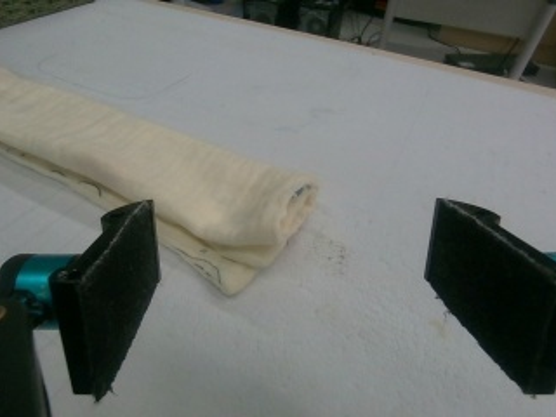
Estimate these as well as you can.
Determine whether the spot at (70, 214) or the spot at (317, 77) is closer to the camera.
the spot at (70, 214)

Estimate depth: the spot at (529, 172). I need it in m.
0.280 m

Which lies at a shorter distance from the camera: the spot at (252, 341) or the spot at (178, 202)?
the spot at (252, 341)

